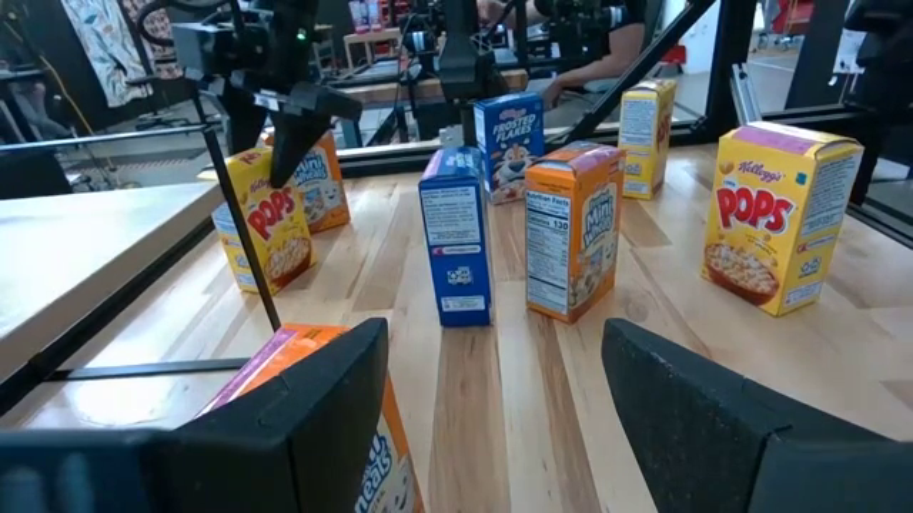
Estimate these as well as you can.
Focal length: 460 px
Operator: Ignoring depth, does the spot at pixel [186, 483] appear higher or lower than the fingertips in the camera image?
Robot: Lower
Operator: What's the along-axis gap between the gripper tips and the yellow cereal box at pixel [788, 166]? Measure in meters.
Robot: 0.206 meters
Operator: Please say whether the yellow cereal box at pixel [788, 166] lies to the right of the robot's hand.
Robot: Yes
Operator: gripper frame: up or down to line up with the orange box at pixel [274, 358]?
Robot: Down
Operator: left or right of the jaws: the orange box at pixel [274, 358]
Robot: Left
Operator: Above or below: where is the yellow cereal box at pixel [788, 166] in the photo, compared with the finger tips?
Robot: Above
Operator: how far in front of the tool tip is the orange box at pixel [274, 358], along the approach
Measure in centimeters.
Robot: 4.3 centimeters
